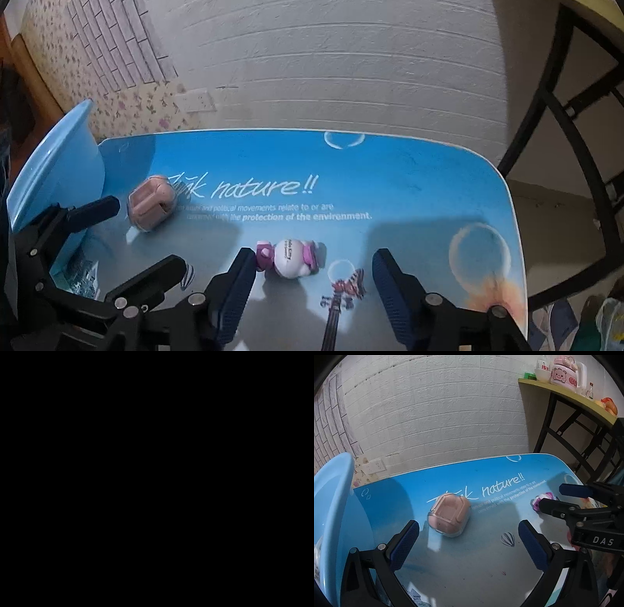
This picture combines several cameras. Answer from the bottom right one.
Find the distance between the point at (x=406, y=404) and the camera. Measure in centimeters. Roughly 39 centimeters
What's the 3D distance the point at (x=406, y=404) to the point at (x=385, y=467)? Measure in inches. Roughly 17 inches
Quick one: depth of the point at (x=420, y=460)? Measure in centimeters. Roughly 65 centimeters
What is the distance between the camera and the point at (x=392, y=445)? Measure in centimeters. Roughly 53 centimeters
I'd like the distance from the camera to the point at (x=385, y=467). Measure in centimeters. Roughly 62 centimeters
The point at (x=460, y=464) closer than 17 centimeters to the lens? No
